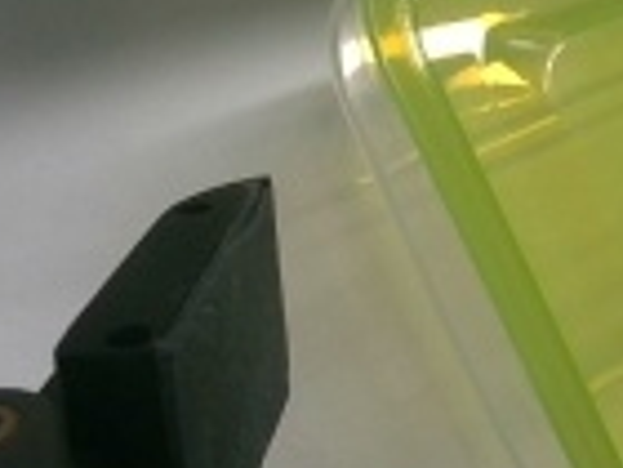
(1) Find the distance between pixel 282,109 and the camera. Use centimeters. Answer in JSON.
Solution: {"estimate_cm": 16.6}
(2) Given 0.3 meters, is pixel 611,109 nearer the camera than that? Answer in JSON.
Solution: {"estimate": true}
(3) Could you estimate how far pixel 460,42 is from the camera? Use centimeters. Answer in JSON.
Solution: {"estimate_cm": 17.9}
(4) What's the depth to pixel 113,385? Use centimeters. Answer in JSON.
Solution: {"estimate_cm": 7.7}
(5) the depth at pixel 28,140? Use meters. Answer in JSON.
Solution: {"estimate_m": 0.150}
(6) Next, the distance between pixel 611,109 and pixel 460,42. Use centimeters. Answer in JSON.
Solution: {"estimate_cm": 3.5}
